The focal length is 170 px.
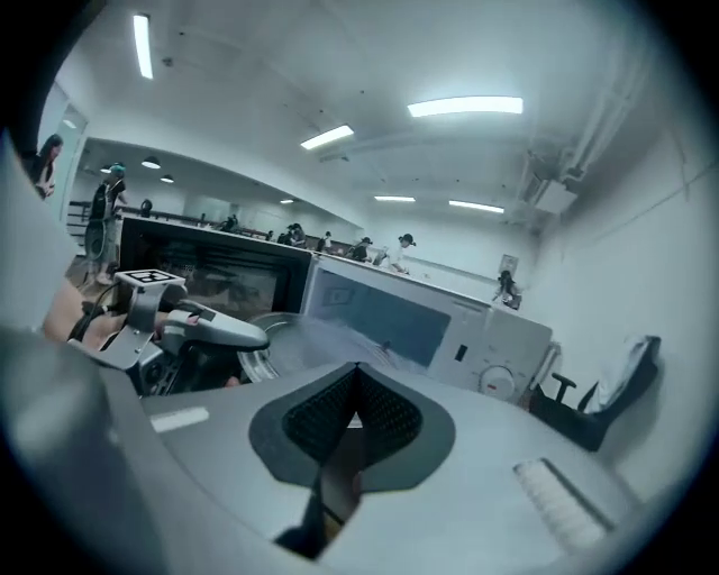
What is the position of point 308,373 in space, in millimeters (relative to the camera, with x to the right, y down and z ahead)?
(-29, 51, 86)

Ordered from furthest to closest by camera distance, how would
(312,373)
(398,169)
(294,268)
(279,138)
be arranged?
(398,169) > (279,138) > (294,268) > (312,373)

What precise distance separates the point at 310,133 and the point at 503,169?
4.109 m

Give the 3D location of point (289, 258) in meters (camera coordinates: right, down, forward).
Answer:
(-0.147, -0.047, 0.329)

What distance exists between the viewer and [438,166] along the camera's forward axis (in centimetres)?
313.9

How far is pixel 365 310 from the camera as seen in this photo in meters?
0.595

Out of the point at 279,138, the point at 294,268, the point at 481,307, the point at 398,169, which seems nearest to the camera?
the point at 481,307

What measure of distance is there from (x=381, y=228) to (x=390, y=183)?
1502 millimetres

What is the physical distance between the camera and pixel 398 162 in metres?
3.504

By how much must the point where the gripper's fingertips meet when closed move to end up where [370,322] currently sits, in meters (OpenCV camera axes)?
(0.037, 0.087, 0.468)

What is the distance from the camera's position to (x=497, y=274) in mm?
3841

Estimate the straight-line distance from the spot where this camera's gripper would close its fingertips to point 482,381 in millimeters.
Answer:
184

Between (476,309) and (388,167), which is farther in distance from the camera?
(388,167)

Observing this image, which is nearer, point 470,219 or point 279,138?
point 279,138

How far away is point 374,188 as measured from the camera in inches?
200.94

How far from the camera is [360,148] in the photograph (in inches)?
133.29

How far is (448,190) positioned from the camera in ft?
12.735

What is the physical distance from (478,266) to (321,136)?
15.514 feet

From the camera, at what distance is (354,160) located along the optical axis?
12.658 feet

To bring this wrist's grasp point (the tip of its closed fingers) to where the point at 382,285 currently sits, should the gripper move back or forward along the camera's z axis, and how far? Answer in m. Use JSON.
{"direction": "forward", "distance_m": 0.173}

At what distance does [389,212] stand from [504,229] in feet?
11.702

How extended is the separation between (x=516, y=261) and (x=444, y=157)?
3211 millimetres

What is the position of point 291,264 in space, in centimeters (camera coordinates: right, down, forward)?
(-14.4, -3.7, 33.6)

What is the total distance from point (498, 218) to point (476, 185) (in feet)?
4.066

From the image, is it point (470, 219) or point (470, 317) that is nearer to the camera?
point (470, 317)

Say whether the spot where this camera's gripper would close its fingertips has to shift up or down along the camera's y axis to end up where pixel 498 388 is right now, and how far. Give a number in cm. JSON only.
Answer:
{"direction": "down", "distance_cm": 7.4}

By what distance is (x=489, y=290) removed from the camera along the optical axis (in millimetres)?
3951
